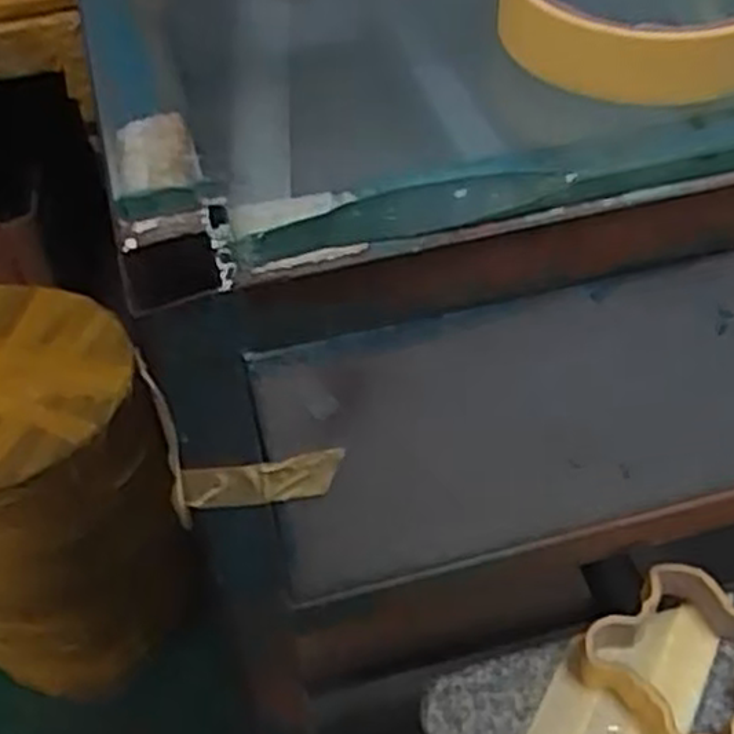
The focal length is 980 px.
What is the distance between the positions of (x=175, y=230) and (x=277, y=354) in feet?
0.14

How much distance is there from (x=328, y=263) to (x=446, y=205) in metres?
0.03

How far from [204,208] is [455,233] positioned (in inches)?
2.61

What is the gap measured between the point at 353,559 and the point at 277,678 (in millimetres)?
83

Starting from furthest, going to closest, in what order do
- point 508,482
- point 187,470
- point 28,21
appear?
point 28,21
point 508,482
point 187,470

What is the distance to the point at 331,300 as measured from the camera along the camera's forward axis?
25.4cm

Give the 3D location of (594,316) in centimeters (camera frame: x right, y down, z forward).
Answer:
(6.7, -1.5, 29.0)

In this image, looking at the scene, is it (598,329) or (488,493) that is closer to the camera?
(598,329)

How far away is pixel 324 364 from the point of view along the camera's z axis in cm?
27.1

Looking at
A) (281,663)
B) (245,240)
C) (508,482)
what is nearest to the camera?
(245,240)

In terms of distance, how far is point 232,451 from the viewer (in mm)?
285

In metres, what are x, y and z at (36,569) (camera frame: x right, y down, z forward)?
(-0.267, 0.164, 0.789)

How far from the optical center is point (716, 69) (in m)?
0.28

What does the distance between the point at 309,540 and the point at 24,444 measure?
0.46 metres

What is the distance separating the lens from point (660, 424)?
343 mm

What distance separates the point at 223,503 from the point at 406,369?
0.07 m

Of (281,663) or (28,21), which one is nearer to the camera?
(281,663)

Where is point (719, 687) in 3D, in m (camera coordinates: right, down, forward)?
(0.147, 0.134, 0.407)

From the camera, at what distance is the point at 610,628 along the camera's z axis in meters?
0.41

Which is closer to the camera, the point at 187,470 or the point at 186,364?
the point at 186,364

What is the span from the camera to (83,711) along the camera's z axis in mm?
944

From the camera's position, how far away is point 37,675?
90.6 cm

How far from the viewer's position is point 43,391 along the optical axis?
0.75 meters
